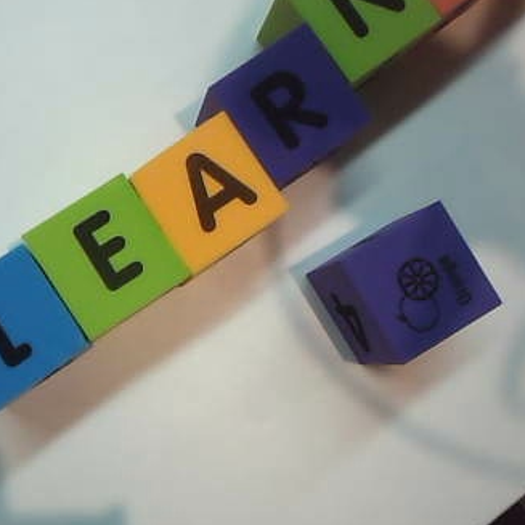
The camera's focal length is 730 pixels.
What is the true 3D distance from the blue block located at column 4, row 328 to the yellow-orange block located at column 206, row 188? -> 0.098 metres
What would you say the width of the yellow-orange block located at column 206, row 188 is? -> 0.048 metres
